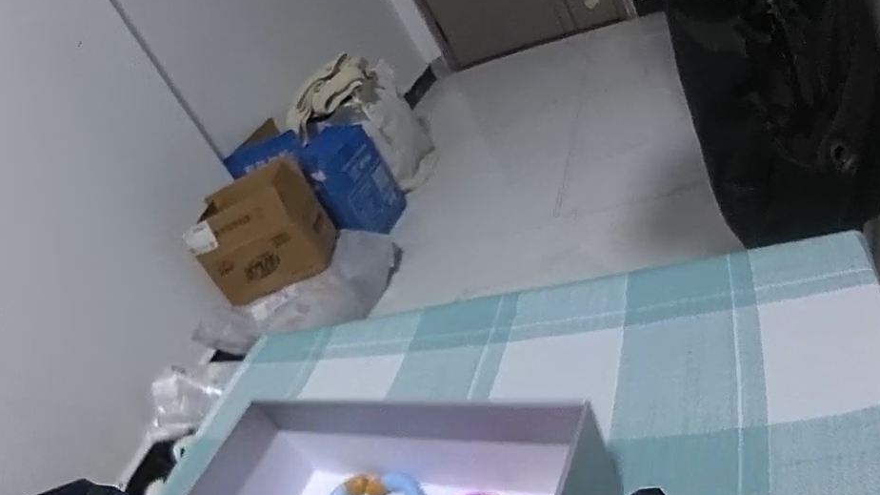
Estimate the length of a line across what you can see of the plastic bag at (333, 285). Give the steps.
Actual size ≈ 44.9 cm
Endpoints: (226, 351), (397, 247)
Size in the image = √((397 - 226)² + (351 - 247)²) = 200 px
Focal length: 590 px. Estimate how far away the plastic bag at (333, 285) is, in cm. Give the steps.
Depth = focal length · actual size / size in the image = 590 · 44.9 / 200 = 132.5 cm
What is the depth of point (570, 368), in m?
0.291
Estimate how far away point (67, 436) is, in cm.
101.7
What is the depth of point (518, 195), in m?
1.345
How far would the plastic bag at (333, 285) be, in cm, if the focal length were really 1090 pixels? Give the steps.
Depth = focal length · actual size / size in the image = 1090 · 44.9 / 200 = 244.7 cm
